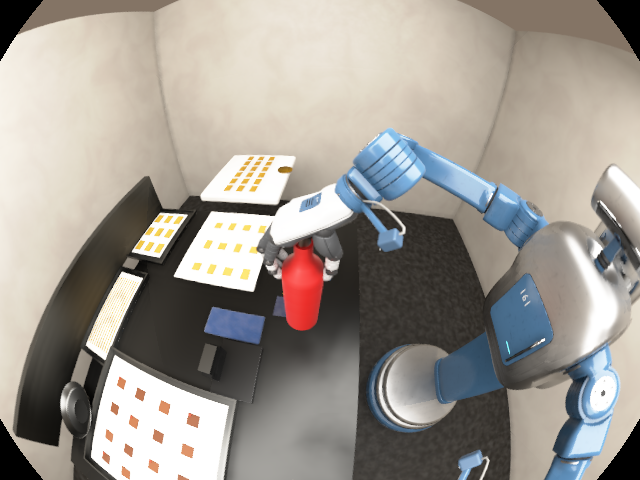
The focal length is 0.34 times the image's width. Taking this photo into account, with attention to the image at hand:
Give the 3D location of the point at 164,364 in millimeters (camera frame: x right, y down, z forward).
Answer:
(-622, 498, 630)

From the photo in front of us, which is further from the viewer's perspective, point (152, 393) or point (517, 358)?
point (152, 393)

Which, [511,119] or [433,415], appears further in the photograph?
[511,119]

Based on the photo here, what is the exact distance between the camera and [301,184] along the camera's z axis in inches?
94.82

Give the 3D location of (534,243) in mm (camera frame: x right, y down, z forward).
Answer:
(502, 8, 343)

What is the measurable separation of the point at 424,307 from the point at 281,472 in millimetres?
1604

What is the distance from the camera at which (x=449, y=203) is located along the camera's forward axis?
235.9 cm

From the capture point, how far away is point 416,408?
2.882ft

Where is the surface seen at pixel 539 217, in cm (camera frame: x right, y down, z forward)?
(59.2, -6.1, 38.3)

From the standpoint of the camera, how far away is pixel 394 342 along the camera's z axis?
1.452m

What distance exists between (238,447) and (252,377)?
277mm

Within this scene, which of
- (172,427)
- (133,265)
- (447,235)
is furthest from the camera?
(447,235)

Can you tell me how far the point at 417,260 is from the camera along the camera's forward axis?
2.014m

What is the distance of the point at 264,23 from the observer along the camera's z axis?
118.6 centimetres

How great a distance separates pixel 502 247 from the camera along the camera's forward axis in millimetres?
1541

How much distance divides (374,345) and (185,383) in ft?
4.128

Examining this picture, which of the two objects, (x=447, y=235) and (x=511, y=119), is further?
(x=447, y=235)

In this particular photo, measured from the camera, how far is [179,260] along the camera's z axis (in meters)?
0.998

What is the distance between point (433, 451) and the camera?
839 millimetres

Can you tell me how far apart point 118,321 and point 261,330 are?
0.741 m

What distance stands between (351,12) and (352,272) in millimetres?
1997

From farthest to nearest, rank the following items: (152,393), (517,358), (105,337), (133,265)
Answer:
(133,265) > (105,337) > (152,393) > (517,358)

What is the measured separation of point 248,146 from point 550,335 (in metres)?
2.521
